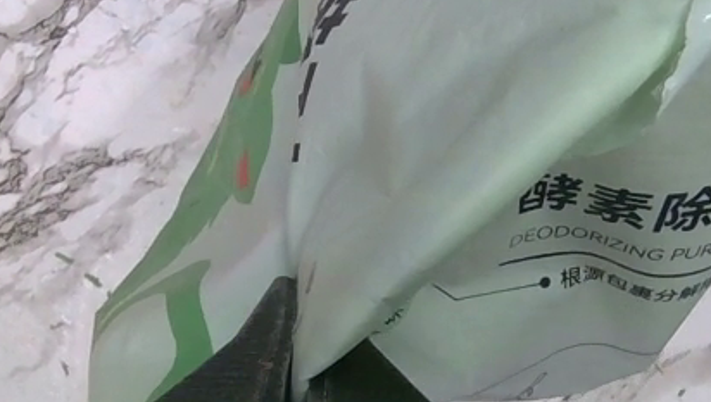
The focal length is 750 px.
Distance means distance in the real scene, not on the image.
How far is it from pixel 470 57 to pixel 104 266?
0.848 feet

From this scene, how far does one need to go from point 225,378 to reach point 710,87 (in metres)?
0.084

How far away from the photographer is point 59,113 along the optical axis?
0.329 m

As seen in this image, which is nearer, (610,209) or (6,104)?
(610,209)

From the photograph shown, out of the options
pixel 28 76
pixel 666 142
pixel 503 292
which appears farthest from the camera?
pixel 28 76

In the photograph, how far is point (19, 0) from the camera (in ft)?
1.070

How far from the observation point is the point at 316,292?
11.5cm

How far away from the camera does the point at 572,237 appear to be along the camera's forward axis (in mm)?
140

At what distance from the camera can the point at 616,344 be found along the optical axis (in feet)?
0.537

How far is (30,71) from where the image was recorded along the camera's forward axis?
328 mm

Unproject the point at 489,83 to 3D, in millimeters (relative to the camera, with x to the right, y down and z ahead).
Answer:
(19, -17, 108)

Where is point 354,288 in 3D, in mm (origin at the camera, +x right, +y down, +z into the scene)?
(0, 12, 106)

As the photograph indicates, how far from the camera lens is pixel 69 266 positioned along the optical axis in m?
0.332

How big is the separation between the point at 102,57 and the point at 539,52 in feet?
0.873

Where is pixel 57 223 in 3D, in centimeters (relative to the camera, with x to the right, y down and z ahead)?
(-13.3, 1.0, 33.1)

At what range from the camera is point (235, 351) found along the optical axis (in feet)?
0.337

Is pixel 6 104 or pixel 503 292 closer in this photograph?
pixel 503 292

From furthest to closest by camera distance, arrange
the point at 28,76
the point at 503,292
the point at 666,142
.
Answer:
1. the point at 28,76
2. the point at 503,292
3. the point at 666,142

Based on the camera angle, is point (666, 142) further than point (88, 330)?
No

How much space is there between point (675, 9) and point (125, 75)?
274 millimetres

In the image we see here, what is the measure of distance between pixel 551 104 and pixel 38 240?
28.6 cm

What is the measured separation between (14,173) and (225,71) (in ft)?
0.341

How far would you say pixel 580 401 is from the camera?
344 millimetres
